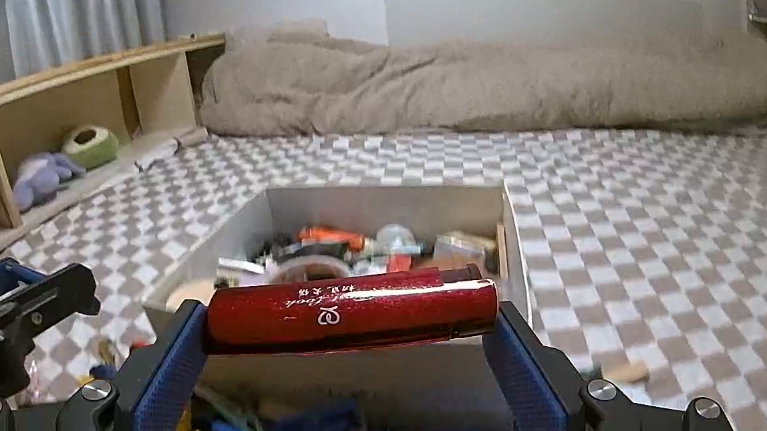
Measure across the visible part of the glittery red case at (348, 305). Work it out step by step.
Physical size ~ 2.0 cm
Opposite edges: (346, 278), (353, 351)
Size in the image = sqrt((353 - 346)**2 + (351 - 278)**2) = 73 px
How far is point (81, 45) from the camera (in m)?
1.07
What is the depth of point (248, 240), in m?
0.50
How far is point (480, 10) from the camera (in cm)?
119.8
